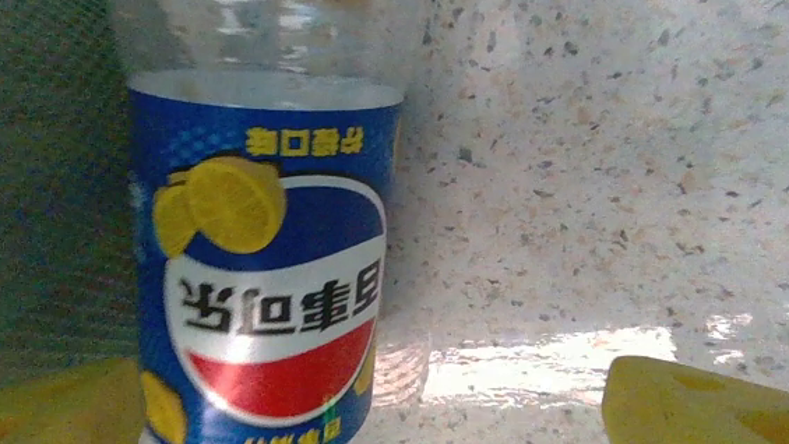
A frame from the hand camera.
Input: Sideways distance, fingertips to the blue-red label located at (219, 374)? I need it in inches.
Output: left: 1.2 inches
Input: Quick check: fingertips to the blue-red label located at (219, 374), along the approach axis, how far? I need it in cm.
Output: approx. 1.1 centimetres
